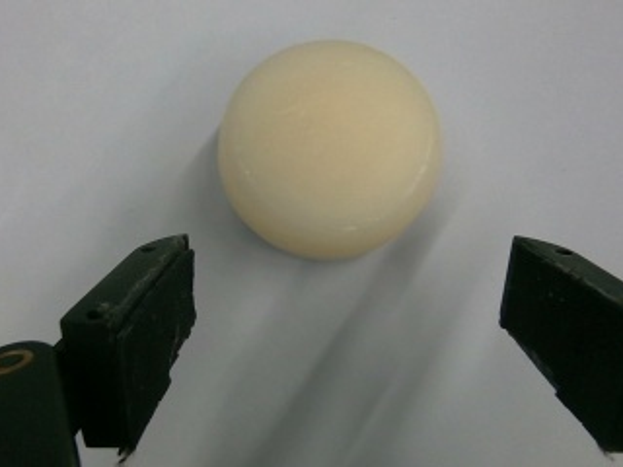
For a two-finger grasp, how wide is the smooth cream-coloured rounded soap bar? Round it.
Approx. 7 cm.
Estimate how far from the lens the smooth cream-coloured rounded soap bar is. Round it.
Approx. 12 cm.
